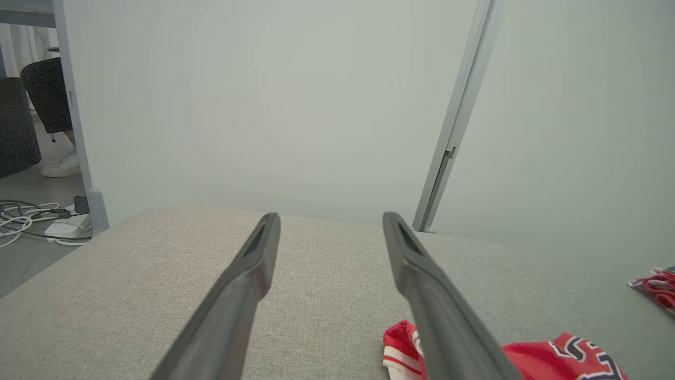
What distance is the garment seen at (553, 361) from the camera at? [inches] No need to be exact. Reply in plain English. The garment seen at (553, 361) sits about 8 inches away.
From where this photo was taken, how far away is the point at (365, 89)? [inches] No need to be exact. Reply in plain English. It's about 24 inches away.
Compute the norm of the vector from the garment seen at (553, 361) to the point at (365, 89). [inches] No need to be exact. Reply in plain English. It's about 22 inches.
